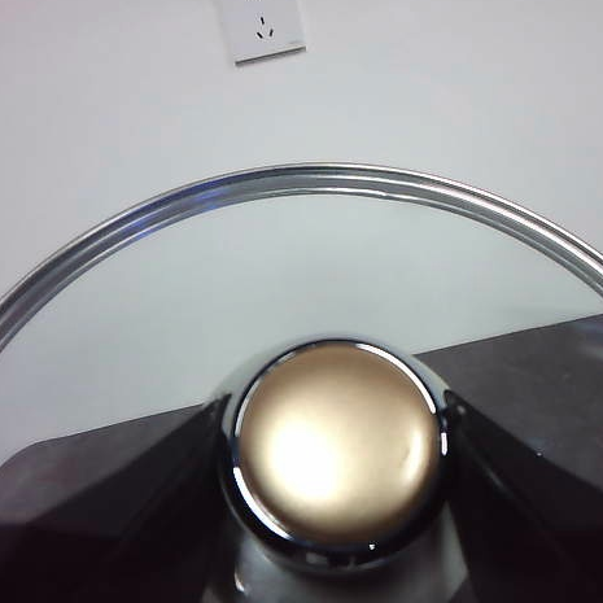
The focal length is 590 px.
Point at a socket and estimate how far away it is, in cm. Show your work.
Position in the image: (258, 18)
Edge pixels: (220, 25), (299, 8)
Size in pixels = sqrt((299 - 220)^2 + (25 - 8)^2) = 81 px
Real size ≈ 9.8 cm
Depth = focal length * real size / size in pixels = 590 * 9.8 / 81 = 71.4 cm
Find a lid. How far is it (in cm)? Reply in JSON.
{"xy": [301, 189], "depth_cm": 27.7}
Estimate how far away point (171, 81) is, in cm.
72.9
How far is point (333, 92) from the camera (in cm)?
74.6
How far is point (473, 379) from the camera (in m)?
0.820
